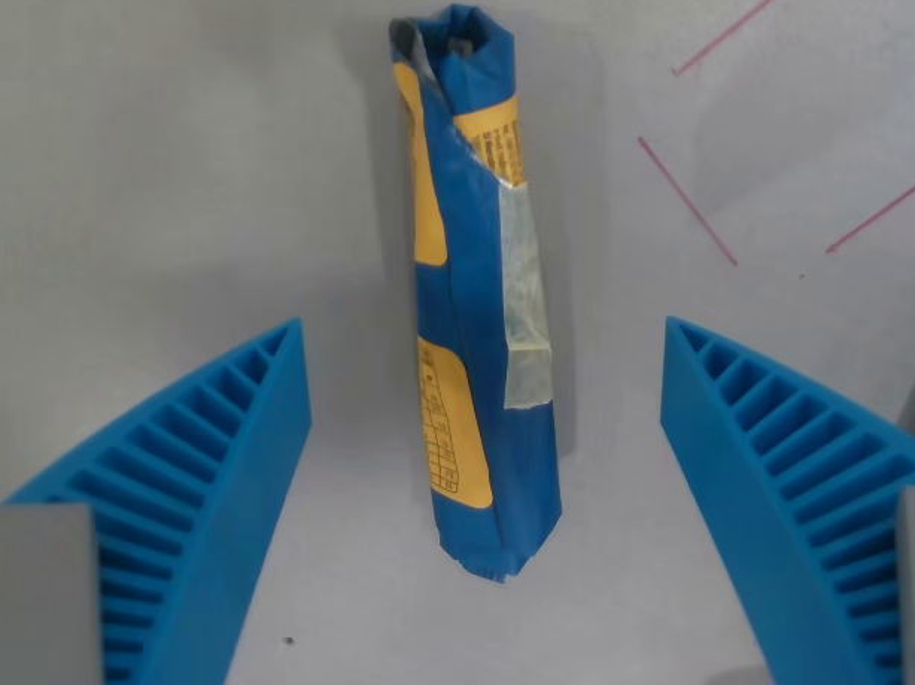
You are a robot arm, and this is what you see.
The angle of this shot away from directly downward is 24 deg.
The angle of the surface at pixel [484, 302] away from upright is 79 deg.
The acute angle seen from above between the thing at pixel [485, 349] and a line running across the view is 84 deg.
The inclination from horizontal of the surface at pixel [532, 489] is 28 deg.
